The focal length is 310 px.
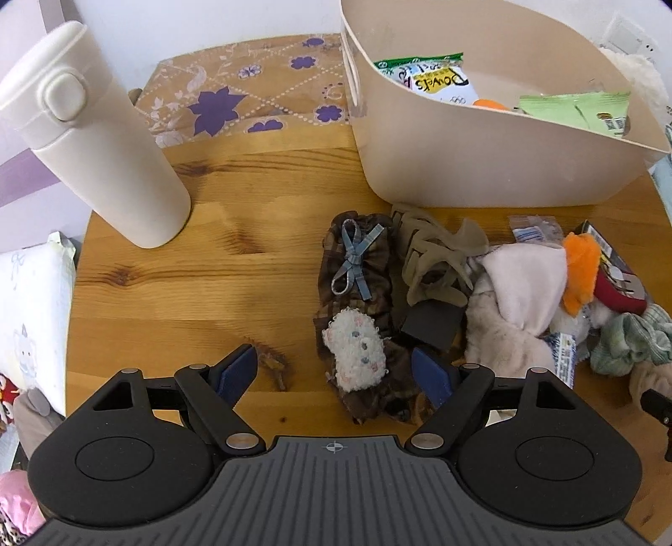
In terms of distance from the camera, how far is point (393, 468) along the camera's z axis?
0.054 meters

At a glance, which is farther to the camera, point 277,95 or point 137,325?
point 277,95

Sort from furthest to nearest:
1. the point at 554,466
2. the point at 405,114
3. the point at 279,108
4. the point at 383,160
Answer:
1. the point at 279,108
2. the point at 383,160
3. the point at 405,114
4. the point at 554,466

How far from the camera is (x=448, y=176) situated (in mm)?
185

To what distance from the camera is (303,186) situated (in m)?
0.251

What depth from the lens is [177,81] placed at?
310 mm

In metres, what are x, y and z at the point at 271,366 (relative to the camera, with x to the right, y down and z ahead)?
(-0.046, 0.056, 0.203)

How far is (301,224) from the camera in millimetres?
241

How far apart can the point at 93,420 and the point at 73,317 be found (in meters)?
0.228

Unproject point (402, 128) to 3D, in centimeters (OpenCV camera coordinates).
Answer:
(3.3, -8.3, 15.1)

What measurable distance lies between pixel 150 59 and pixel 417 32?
1.243 ft

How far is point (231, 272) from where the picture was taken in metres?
0.226

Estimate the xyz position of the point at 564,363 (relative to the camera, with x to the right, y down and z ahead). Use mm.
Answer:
(135, 49, 148)

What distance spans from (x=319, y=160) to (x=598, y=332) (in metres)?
0.275

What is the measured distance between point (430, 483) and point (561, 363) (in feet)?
0.501

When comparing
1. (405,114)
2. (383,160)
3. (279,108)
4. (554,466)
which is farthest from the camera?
(279,108)

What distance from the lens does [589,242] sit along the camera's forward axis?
15.5 cm

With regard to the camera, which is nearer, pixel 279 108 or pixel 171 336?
pixel 171 336

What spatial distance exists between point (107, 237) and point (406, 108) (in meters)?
0.269

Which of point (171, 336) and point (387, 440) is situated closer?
point (387, 440)

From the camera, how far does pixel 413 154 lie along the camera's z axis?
16.8 centimetres

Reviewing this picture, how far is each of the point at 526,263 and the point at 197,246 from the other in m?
0.230

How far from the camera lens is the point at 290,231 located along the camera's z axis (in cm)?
23.9
